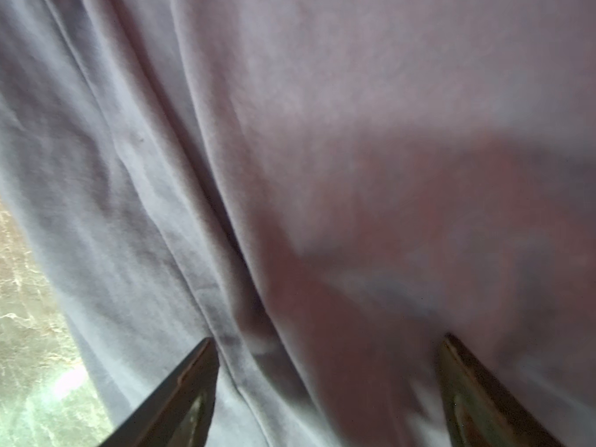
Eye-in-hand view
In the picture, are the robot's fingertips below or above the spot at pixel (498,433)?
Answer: Above
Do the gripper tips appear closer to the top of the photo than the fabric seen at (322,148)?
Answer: No
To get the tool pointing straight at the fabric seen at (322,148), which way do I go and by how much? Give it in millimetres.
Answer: Left 2 millimetres, then up 58 millimetres
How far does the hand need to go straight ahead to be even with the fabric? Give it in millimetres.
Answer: 24 millimetres
